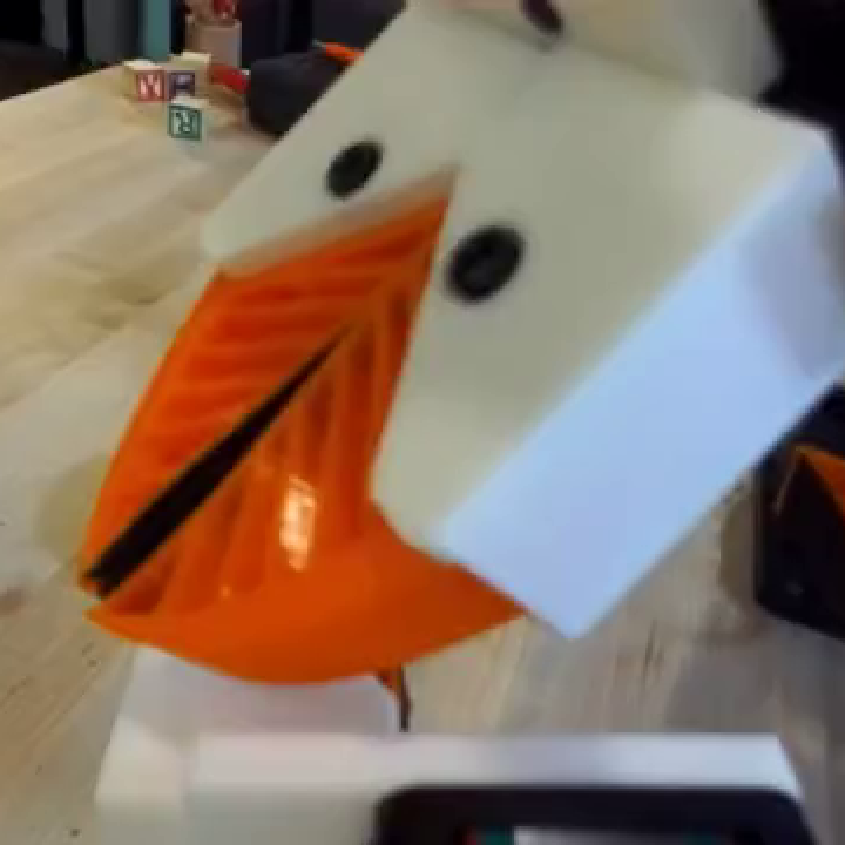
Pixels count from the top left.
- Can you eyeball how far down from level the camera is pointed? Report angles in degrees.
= 35
